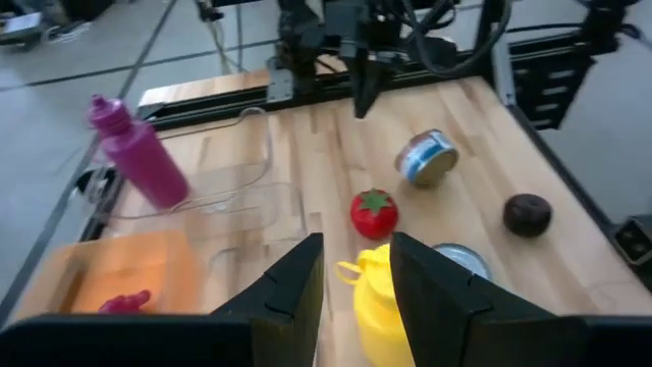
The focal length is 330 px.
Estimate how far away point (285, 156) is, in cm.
59.8
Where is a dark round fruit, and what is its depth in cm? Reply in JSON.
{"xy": [528, 209], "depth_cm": 40.7}
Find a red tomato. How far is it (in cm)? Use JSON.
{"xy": [374, 210], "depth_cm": 42.2}
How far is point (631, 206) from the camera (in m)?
1.294
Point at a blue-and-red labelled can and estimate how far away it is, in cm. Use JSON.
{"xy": [426, 158], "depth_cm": 45.2}
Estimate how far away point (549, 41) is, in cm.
69.4
